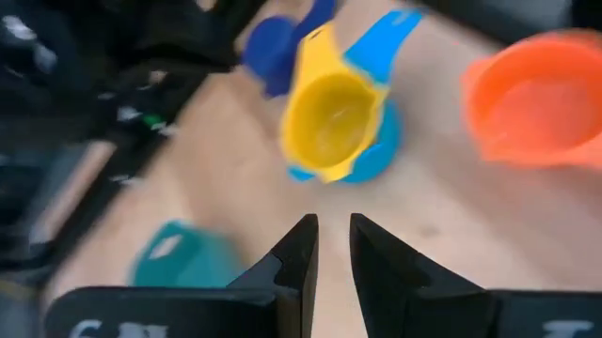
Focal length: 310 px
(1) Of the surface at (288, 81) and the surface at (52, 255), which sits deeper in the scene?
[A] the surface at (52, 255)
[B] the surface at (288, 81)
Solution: A
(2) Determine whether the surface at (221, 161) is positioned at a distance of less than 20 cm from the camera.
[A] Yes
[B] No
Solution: B
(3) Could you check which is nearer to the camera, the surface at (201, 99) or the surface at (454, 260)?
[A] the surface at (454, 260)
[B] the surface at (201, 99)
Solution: A
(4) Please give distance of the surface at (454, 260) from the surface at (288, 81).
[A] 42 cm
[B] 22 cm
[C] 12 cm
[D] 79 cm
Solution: B
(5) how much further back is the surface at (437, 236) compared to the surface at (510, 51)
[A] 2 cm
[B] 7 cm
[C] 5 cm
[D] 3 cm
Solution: D
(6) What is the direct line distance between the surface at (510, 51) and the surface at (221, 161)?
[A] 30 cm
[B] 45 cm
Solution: A
